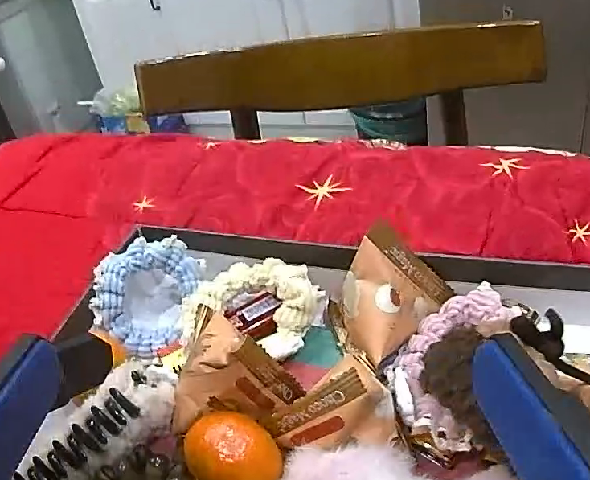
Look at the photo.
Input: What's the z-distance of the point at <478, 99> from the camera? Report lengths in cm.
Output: That's 105.6 cm.
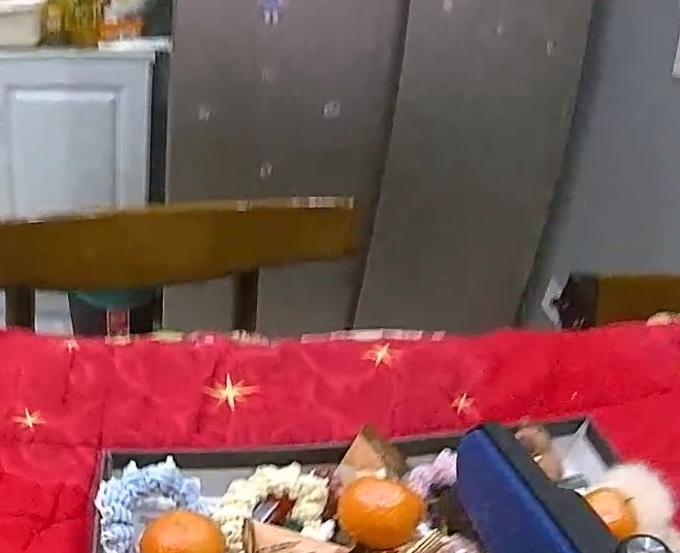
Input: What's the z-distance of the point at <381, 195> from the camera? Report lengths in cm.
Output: That's 129.1 cm.
